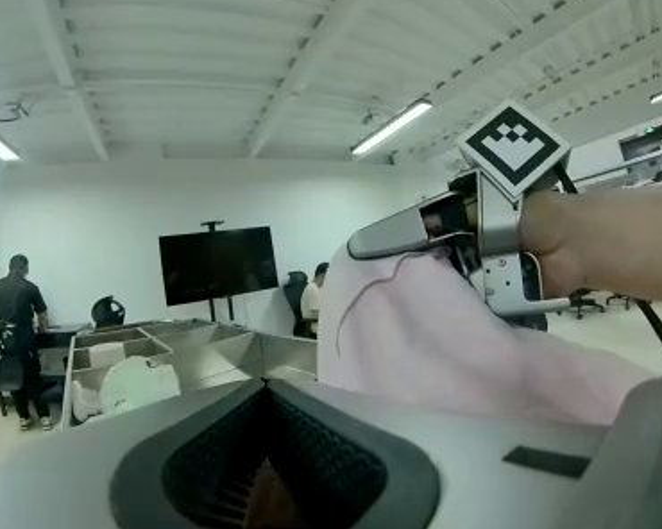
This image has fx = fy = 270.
1. Depth check: which is nearer the camera, the surface at <290, 11> or the surface at <181, 100>?
surface at <290, 11>
2. Estimate the camera's range to the surface at <324, 2>. Report lengths in m.
1.36
3. Can you tell how far the surface at <244, 127> is from the camera? Report lengths in m.
2.80
4. Compare the depth of the surface at <408, 197> and the surface at <110, 84>. Which is farther?
surface at <408, 197>
5. I'd like the distance from the camera to the surface at <115, 72>. Report lengths in m.
1.35
